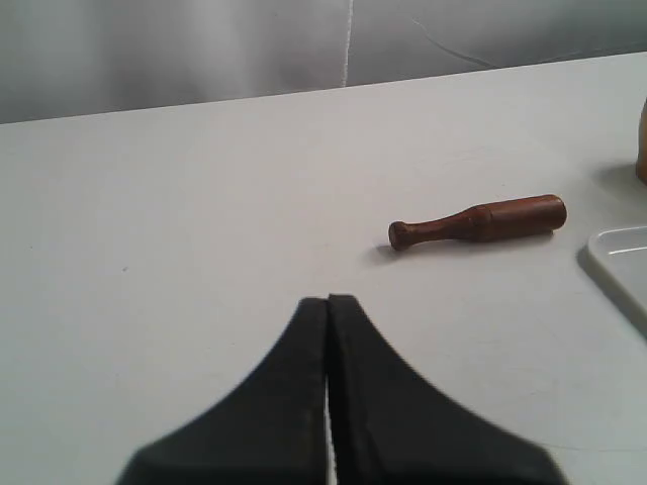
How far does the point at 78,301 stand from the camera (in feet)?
1.368

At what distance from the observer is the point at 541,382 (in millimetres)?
308

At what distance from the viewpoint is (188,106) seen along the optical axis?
64.2cm

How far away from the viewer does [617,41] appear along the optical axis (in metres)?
0.748

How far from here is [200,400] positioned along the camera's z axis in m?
0.335

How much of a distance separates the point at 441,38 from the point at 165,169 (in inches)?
16.02

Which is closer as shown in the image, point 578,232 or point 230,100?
point 578,232

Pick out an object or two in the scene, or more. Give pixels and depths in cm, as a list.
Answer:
- pestle (477, 221): 37.7 cm

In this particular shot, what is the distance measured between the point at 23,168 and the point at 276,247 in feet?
1.110

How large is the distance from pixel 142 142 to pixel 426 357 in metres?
0.414

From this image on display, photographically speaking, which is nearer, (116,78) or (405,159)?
(405,159)

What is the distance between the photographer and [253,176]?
19.86 inches

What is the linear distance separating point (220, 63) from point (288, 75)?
90mm

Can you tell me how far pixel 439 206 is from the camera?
43.1 cm

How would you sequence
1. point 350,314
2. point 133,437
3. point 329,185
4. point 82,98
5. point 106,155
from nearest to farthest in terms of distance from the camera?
1. point 350,314
2. point 133,437
3. point 329,185
4. point 106,155
5. point 82,98

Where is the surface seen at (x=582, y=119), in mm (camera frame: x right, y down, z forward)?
(280, -108, 539)

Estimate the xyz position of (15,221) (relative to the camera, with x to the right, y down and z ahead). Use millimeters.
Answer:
(-306, 2, 503)

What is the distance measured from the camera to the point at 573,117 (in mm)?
543
